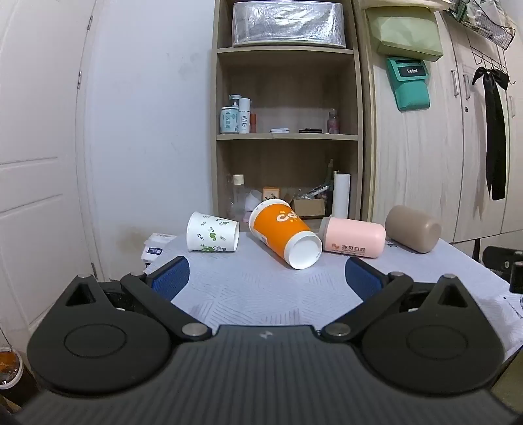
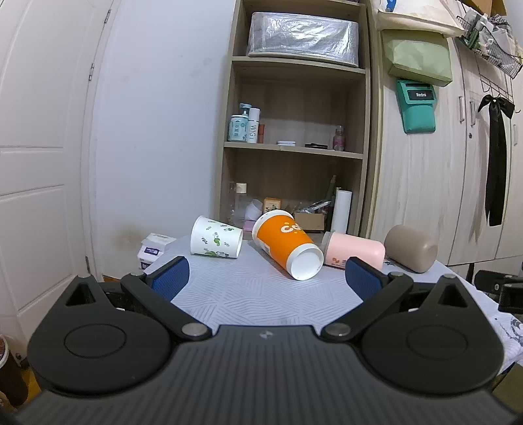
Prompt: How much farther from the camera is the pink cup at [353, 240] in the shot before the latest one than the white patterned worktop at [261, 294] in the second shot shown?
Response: 6.9 centimetres.

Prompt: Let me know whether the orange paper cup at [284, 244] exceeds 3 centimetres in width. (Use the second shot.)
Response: Yep.

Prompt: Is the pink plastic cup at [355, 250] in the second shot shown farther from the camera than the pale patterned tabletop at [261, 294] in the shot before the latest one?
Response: Yep.

